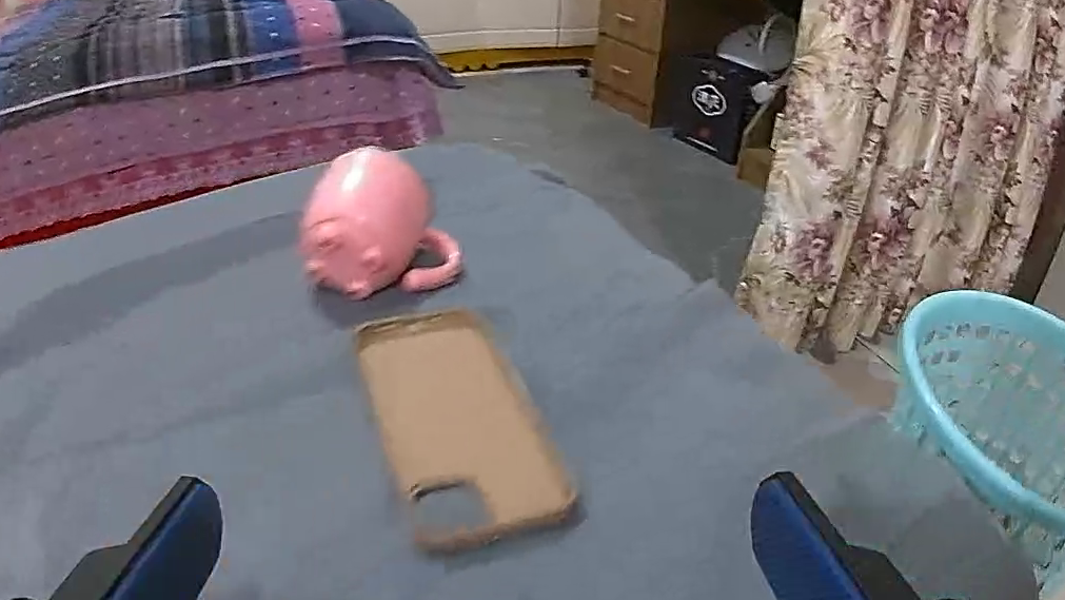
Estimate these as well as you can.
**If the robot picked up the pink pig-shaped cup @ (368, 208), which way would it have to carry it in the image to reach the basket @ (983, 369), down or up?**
down

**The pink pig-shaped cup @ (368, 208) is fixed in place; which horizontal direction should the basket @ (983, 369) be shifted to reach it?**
left

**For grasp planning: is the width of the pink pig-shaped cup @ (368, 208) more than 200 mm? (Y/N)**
N

